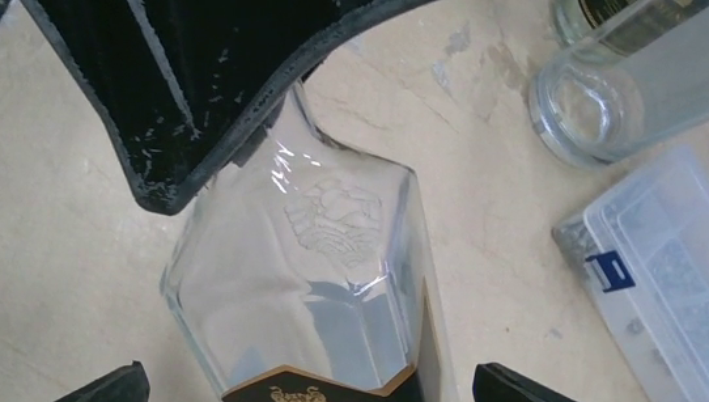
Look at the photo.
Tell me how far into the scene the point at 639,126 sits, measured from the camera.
401 mm

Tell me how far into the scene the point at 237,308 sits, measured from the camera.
140 mm

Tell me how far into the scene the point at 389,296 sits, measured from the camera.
135 mm

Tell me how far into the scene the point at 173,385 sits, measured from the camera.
256 mm

